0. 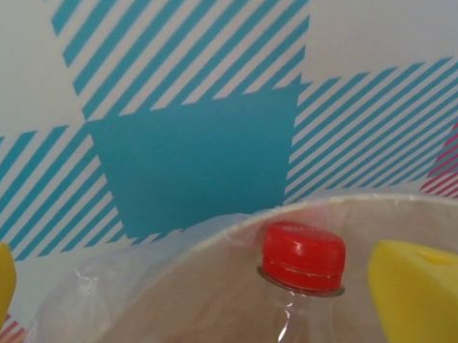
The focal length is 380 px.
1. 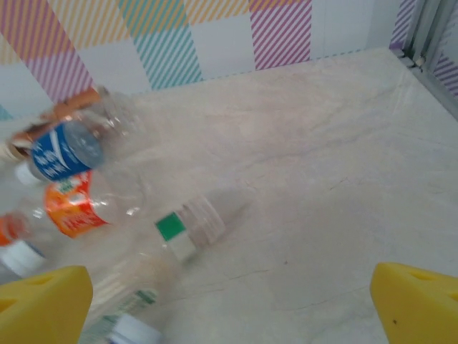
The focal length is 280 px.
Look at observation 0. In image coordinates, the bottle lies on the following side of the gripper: right.
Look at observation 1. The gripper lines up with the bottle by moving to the left.
